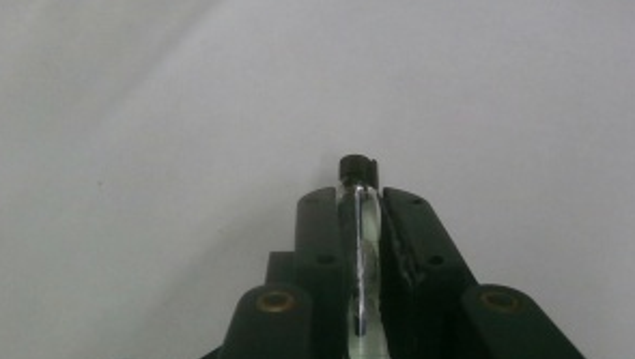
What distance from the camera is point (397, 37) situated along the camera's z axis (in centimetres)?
15.7

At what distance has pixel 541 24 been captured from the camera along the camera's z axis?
0.564 feet

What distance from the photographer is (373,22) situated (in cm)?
15.8

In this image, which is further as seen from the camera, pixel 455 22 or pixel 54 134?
pixel 455 22

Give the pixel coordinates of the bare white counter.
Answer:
(72, 158)

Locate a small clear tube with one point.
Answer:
(367, 297)

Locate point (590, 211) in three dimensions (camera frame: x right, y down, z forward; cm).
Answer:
(8.0, 0.9, 13.6)

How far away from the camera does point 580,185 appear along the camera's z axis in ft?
0.459

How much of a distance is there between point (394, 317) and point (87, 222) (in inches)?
3.02

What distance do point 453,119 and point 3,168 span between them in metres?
0.124

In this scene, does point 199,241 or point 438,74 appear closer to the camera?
point 199,241

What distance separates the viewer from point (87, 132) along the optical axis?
12.2 cm

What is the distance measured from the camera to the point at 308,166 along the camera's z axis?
12.8 cm

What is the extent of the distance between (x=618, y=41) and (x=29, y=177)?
0.649 ft

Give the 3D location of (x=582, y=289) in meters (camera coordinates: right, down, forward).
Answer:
(0.071, 0.029, 0.124)

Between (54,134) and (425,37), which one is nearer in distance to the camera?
(54,134)

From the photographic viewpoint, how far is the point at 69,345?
0.321 feet

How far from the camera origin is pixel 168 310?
10.4 cm

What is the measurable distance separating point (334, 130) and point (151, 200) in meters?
0.054
